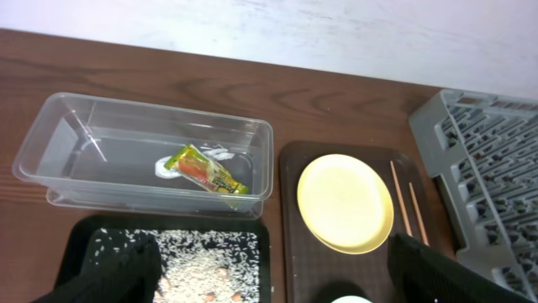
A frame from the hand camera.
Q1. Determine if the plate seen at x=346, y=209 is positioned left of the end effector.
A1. No

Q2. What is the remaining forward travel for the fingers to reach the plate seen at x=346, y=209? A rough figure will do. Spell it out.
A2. Three hundred twenty-nine millimetres

